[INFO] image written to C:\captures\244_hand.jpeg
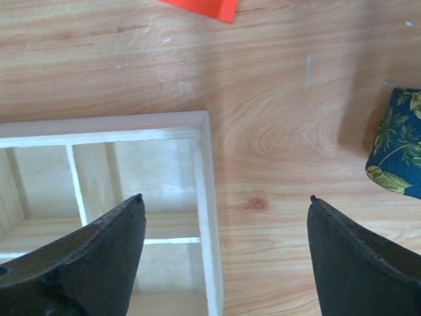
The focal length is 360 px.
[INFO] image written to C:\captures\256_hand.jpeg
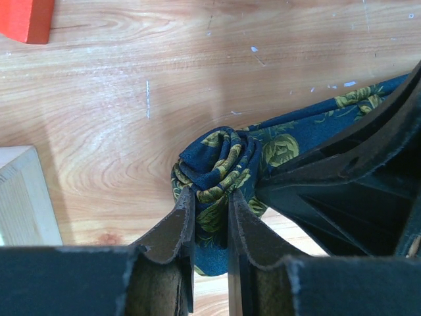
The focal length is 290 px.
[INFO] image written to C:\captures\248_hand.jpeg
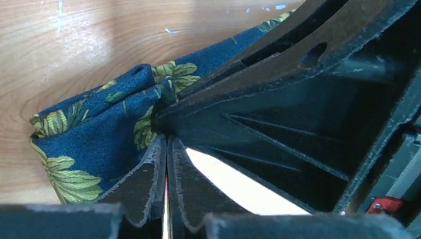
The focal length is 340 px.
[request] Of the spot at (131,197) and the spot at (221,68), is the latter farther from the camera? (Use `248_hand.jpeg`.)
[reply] yes
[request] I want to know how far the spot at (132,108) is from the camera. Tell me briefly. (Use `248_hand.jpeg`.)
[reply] Maybe 13.4cm.
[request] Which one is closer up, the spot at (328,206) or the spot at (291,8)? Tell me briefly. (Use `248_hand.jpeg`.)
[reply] The spot at (328,206).
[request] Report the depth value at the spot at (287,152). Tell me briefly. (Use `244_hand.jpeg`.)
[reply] It's about 26.3cm away.
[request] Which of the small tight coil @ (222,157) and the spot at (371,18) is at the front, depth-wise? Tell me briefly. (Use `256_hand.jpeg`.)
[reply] Should be the small tight coil @ (222,157).
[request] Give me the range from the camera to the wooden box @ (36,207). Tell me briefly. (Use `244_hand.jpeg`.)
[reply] It's roughly 29.0cm from the lens.
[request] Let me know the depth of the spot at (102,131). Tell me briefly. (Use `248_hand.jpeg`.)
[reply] Its depth is about 12.8cm.
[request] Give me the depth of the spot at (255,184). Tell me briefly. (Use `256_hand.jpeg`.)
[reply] 15.4cm or so.
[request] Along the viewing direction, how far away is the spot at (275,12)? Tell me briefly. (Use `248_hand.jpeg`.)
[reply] I'd say 20.7cm.
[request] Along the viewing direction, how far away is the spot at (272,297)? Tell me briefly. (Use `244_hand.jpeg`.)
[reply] 30.2cm or so.
